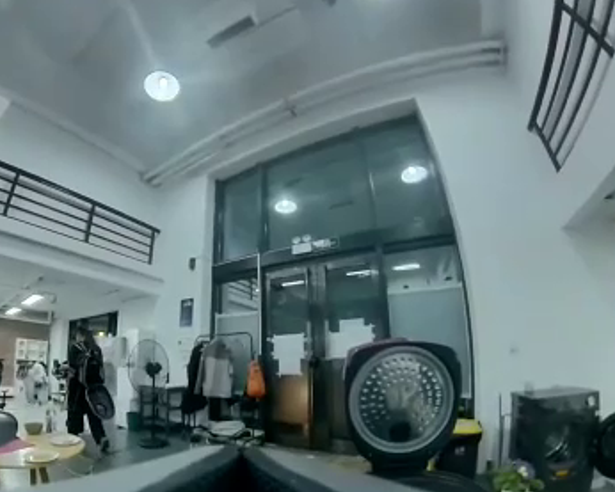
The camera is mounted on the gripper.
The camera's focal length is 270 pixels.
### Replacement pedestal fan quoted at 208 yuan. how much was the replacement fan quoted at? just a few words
208 yuan

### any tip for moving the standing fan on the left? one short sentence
Hold it by the pole and keep fingers clear of the blades.

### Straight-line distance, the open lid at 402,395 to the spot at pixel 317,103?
424 cm

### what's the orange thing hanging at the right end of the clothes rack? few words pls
an orange bag

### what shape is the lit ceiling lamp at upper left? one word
Round

